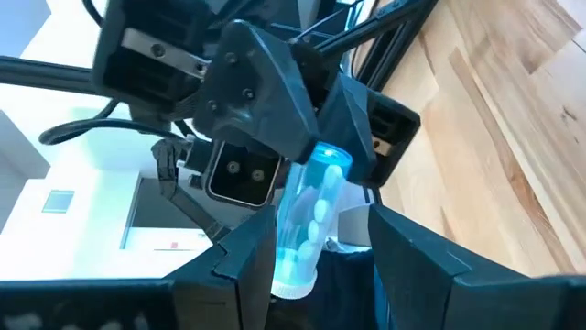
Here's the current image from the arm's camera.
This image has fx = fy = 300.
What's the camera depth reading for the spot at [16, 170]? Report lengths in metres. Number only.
3.10

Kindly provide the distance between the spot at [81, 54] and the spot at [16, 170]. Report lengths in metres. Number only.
1.45

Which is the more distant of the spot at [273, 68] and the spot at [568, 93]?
spot at [568, 93]

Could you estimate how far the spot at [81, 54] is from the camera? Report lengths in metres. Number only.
2.83

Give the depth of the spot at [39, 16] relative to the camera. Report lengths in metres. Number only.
2.65

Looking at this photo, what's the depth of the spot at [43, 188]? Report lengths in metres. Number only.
3.29

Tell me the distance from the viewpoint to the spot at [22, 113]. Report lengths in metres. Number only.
2.81

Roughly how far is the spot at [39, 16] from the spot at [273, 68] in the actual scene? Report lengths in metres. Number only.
3.68

